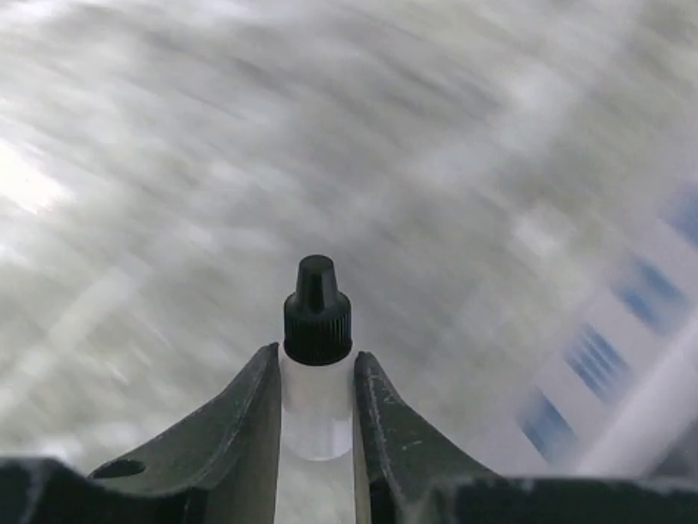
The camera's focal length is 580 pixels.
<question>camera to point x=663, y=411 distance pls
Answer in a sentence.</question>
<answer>I'd estimate 7.3 inches.</answer>
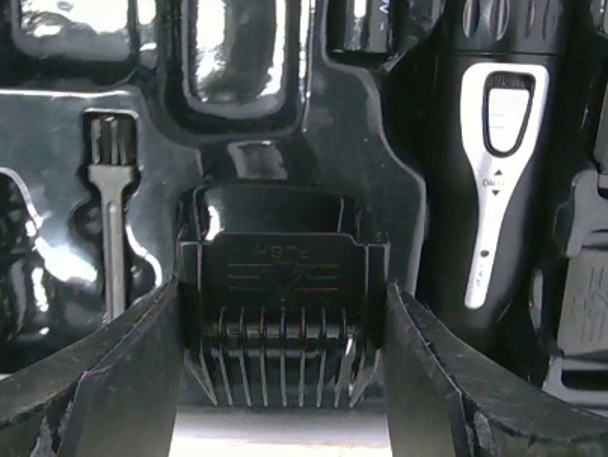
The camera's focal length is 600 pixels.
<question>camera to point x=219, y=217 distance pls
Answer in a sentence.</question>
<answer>I'd estimate 6.7 inches.</answer>
